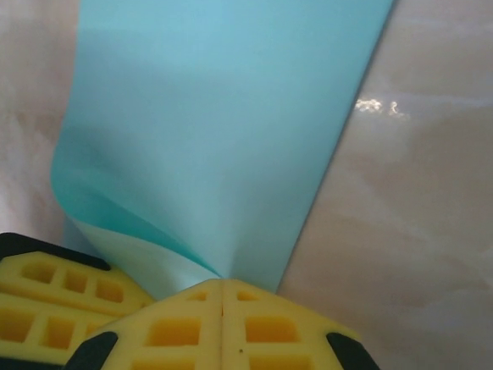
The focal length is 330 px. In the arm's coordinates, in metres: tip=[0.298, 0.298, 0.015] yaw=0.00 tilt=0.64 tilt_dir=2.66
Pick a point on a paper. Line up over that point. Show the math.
Paper: pixel (218, 73)
Where the gripper would land: (234, 287)
Gap right in the picture: about -0.003 m
Gap up in the picture: about 0.061 m
Picture right, in the arm's axes = (cos(yaw), sin(yaw)) = (cos(0.00), sin(0.00)) = (1.000, 0.000)
Picture up, in the arm's axes = (-sin(yaw), cos(yaw)) = (0.000, 1.000)
Move = gap right * picture right + gap up * picture up = -0.003 * (1.000, 0.000) + 0.061 * (0.000, 1.000) = (-0.003, 0.061) m
Target = tip + move = (0.298, 0.298) + (-0.003, 0.061) = (0.295, 0.359) m
Distance to move = sqrt((-0.003)^2 + 0.061^2) = 0.061 m
Lined up before moving (within 0.02 m)? 0.061 >= 0.02, so no
